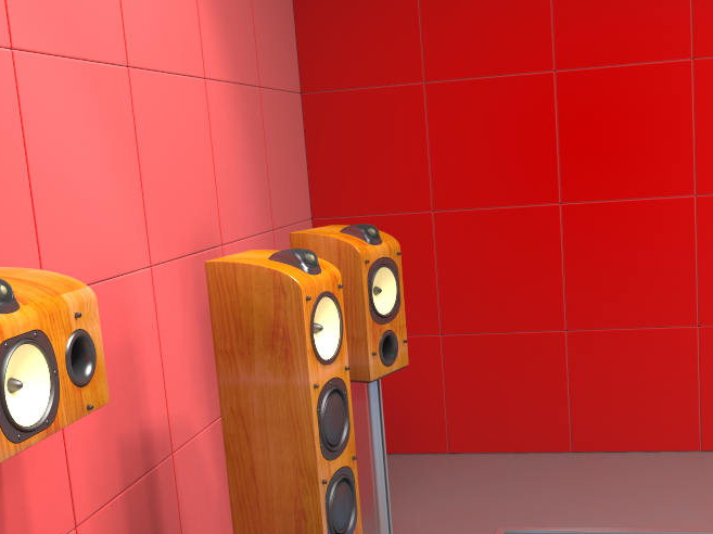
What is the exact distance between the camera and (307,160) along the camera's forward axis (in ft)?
12.8

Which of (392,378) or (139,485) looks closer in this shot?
(139,485)

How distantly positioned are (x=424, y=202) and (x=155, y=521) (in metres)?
1.83

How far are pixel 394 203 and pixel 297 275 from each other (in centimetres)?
184

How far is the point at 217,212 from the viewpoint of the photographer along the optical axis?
2.95 m

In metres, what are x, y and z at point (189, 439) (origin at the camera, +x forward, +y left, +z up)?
(2.66, 0.46, -0.48)

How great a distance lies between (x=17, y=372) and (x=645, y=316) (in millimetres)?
2703

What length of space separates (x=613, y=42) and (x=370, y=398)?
5.78 ft

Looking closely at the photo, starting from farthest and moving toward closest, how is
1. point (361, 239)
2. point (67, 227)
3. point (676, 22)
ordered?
point (676, 22) → point (361, 239) → point (67, 227)

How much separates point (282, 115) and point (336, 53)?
0.39 meters

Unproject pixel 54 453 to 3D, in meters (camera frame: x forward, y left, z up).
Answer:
(2.01, 0.63, -0.39)

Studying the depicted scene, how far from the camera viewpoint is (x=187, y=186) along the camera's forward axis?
2.74 metres

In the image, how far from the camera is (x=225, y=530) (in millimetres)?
2868

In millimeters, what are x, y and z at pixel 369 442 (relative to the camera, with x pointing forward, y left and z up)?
(2689, -37, -493)

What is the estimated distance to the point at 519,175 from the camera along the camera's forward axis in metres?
3.72

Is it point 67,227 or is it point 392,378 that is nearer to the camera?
point 67,227

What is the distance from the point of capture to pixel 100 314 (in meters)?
2.22

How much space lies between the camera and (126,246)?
93.2 inches

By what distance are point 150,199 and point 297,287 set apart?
0.67 meters

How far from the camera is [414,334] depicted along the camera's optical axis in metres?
3.90

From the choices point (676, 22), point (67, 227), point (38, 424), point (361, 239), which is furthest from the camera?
point (676, 22)

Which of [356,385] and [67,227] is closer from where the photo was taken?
[67,227]

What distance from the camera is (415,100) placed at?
378 cm
